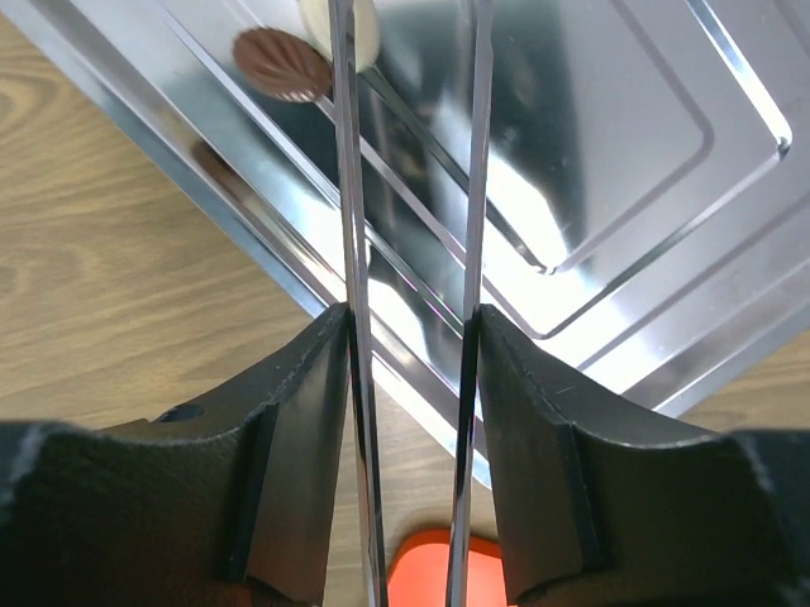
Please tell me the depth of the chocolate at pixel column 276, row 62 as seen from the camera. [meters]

0.185 meters

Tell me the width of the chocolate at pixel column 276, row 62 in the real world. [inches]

0.9 inches

